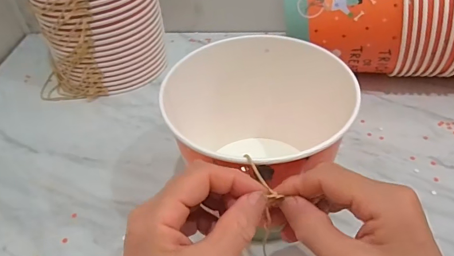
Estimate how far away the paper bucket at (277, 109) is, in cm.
36.5
